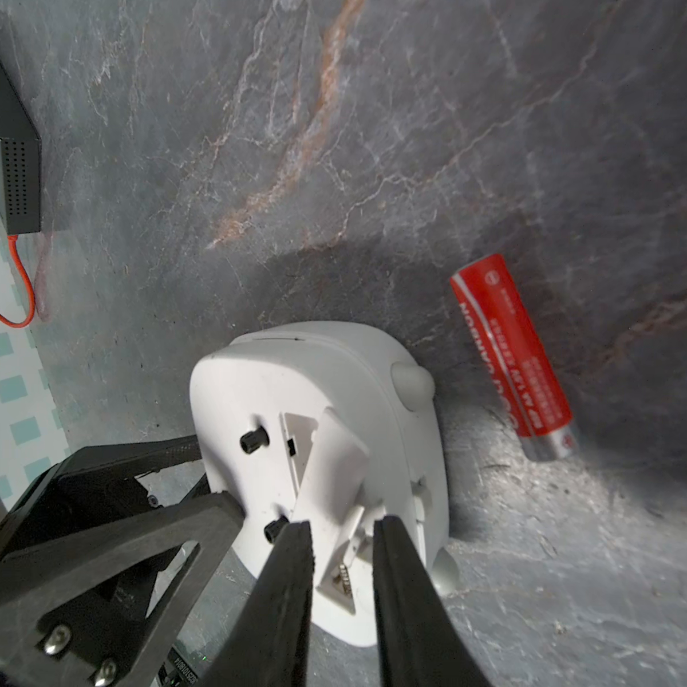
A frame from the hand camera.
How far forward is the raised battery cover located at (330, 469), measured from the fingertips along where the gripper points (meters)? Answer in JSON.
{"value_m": 0.016}
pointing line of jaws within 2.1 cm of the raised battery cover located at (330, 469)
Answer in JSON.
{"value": true}
